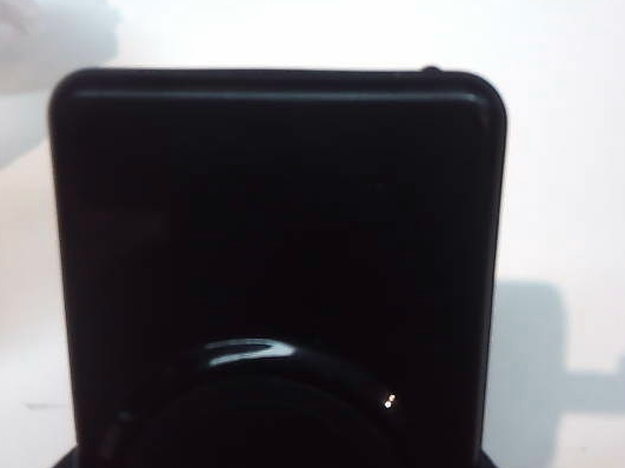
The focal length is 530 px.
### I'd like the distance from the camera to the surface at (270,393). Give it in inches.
3.3 inches, roughly.

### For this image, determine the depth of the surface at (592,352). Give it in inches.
About 7.2 inches.

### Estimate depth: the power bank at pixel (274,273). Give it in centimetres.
Estimated at 8.6 centimetres.

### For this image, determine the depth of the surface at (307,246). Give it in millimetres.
I'd say 85 millimetres.

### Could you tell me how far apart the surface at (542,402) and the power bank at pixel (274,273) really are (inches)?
The distance is about 5.6 inches.

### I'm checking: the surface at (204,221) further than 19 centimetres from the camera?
No.

